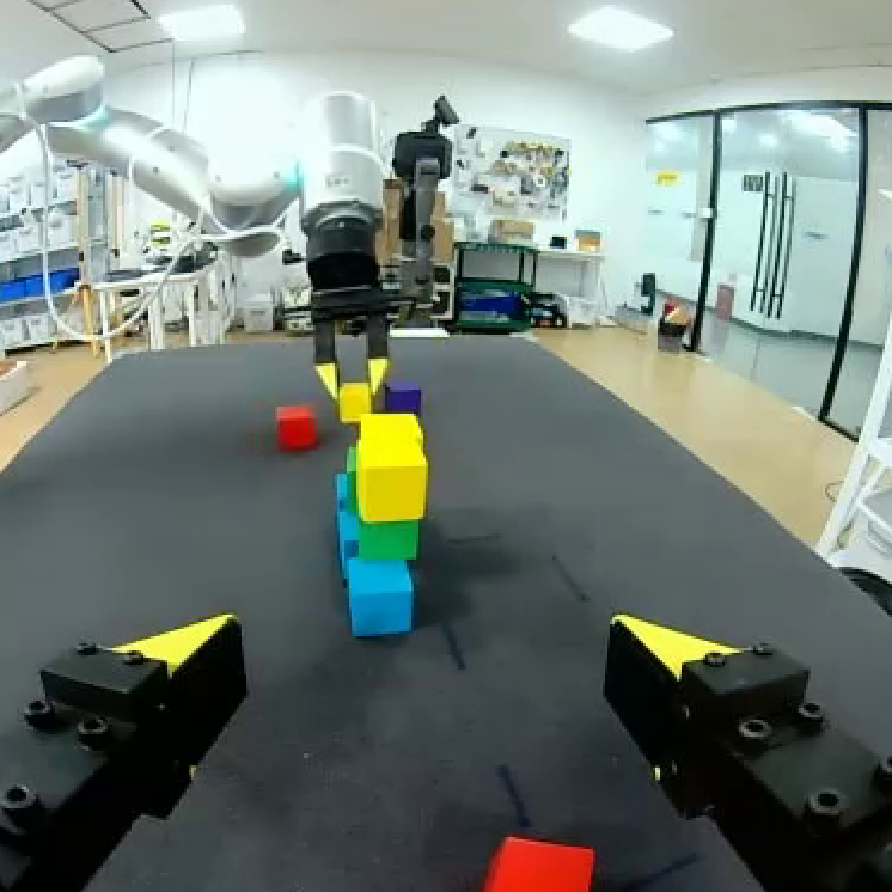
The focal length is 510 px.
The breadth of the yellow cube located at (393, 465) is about 3 centimeters.
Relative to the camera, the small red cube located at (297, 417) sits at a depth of 42 centimeters.
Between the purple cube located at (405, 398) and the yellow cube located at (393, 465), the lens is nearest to the yellow cube.
